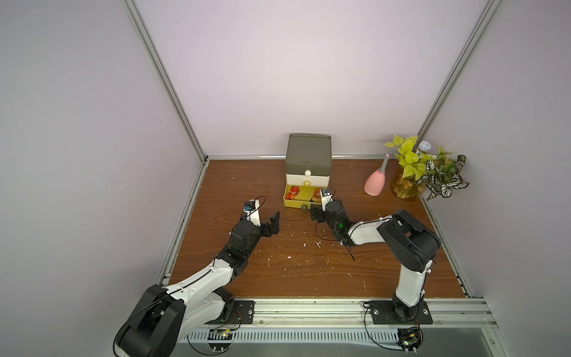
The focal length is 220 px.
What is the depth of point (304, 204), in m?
0.993
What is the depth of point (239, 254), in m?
0.662
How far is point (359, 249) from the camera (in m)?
0.898
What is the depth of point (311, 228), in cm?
95.9
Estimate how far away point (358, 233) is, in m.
0.676
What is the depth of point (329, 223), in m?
0.819
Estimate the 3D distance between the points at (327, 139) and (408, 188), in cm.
42.8
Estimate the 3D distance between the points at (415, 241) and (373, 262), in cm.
39.5
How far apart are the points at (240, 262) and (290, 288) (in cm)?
27.6
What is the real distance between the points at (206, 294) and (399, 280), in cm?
52.8
